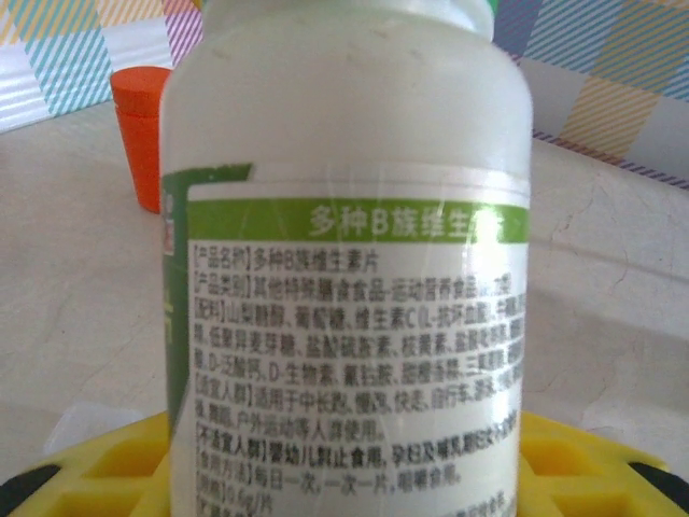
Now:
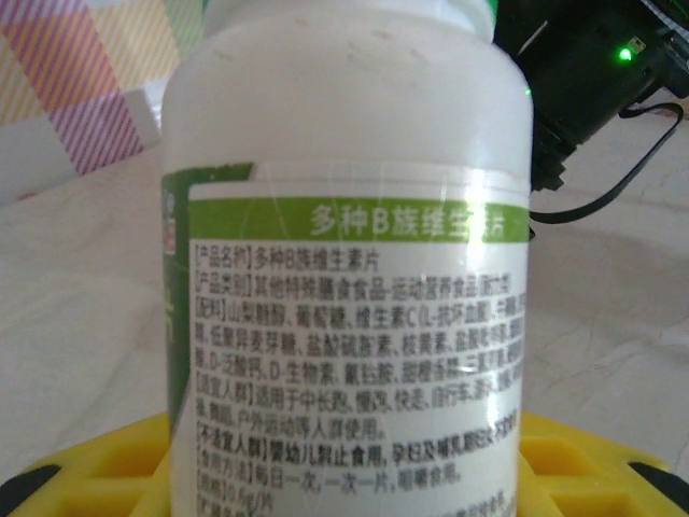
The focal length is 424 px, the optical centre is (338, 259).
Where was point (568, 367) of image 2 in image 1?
hidden
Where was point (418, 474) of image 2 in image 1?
moved
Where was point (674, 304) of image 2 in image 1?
[590, 376]
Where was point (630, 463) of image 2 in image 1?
on the gripper
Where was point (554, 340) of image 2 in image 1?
hidden
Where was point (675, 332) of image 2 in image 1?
[594, 412]
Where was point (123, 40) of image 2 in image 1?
out of view
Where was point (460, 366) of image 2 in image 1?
moved
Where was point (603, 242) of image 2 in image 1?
hidden
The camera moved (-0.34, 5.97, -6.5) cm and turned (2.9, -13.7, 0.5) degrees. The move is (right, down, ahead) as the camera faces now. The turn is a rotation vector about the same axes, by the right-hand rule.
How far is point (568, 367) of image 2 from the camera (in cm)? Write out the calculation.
In image 1: hidden, so can't triangulate
Depth ~ 26.6 cm
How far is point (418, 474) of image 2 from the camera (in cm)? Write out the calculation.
In image 1: it moved, so can't triangulate
Depth ~ 4.5 cm
